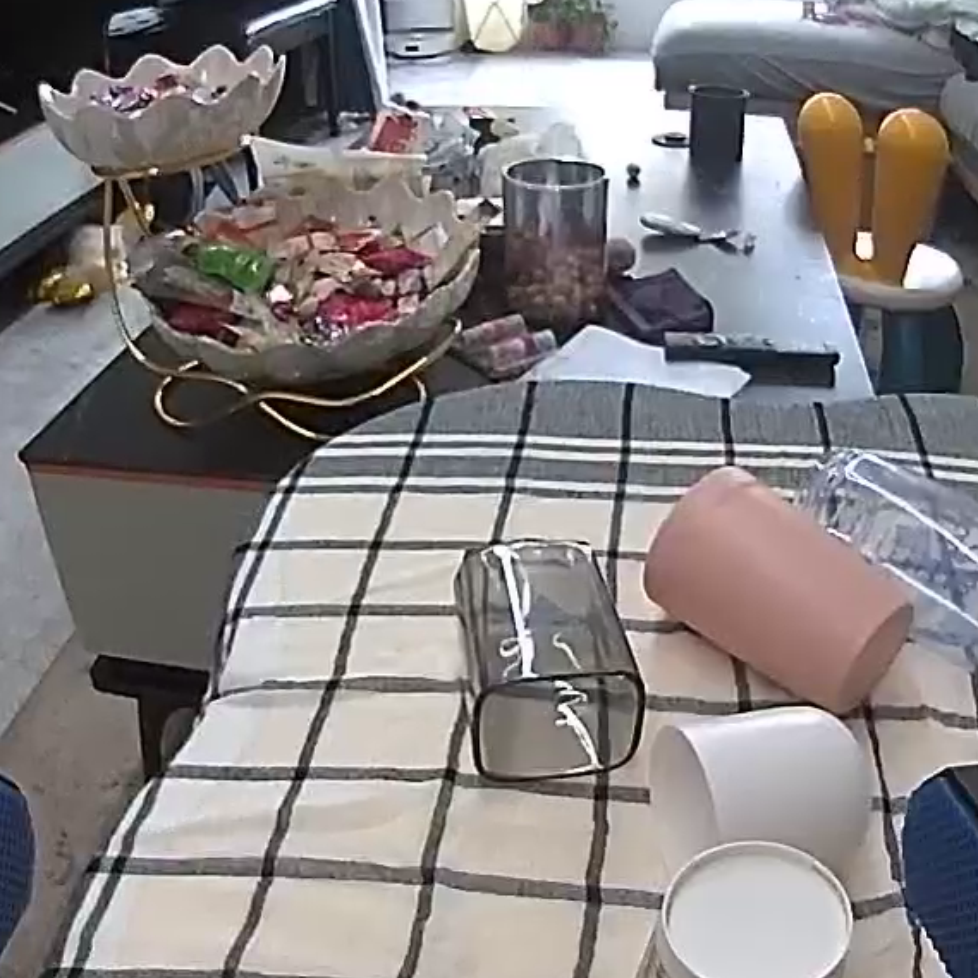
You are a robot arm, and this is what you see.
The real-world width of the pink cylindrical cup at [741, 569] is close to 2.6 in.
